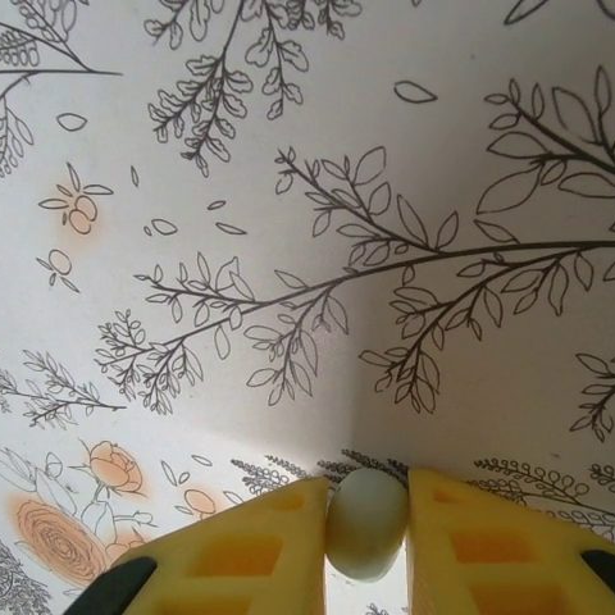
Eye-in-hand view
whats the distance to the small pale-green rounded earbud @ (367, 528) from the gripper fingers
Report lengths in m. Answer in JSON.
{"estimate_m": 0.007}
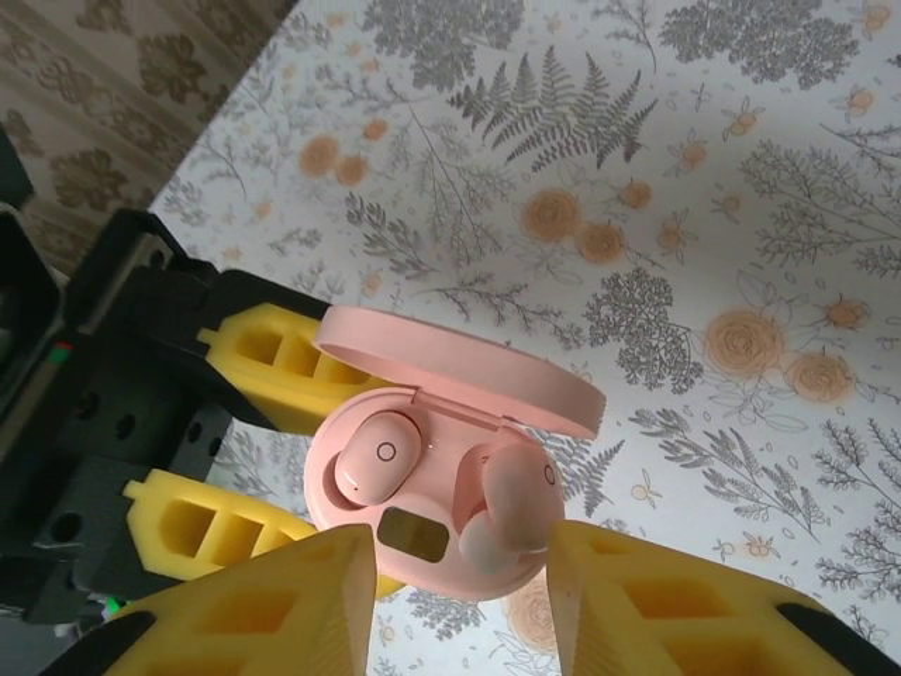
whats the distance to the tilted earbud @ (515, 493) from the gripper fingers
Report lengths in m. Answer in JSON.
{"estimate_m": 0.024}
